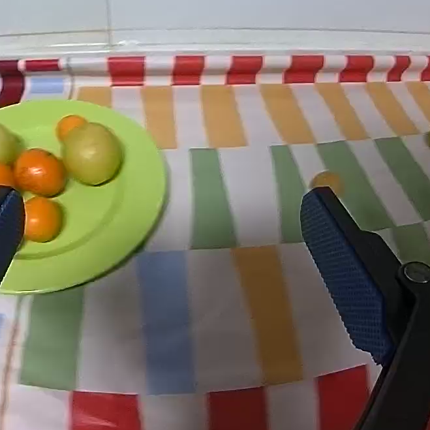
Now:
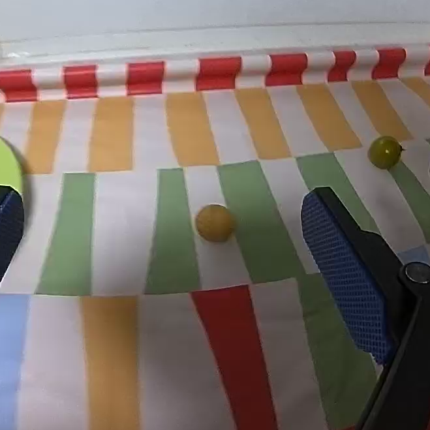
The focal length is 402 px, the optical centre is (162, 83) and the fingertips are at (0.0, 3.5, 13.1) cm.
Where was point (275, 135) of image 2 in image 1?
[353, 121]
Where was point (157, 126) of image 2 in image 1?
[257, 111]
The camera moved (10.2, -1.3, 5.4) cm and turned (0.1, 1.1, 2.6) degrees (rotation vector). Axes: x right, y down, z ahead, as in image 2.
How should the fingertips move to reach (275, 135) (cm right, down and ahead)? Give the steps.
In image 1: (353, 121)
Lens distortion: too large to triangulate
Depth by eye: about 35.6 cm
Right of the camera: about 10.4 cm
Down from the camera: about 4.8 cm
From the fingertips = (right, down, depth) - fingertips = (10.4, 4.8, 35.6) - (0.0, 3.5, 13.1) = (10.4, 1.3, 22.5) cm
Would closing now pinch that exact spot? no
